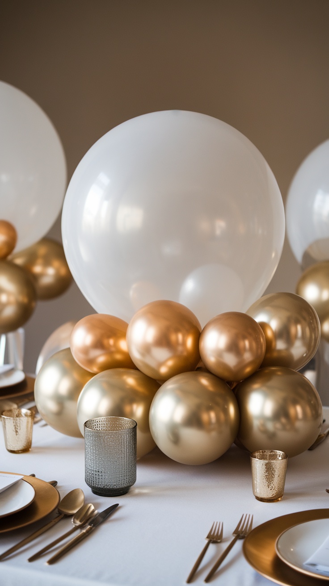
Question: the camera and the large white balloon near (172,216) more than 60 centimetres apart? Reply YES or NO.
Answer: YES

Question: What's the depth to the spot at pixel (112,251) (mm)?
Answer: 1560

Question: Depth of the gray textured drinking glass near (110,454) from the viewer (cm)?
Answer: 127.5

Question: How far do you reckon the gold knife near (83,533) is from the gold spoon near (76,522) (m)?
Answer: 0.037

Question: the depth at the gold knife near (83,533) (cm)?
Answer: 113.9

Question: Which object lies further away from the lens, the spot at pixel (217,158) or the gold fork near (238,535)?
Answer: spot at pixel (217,158)

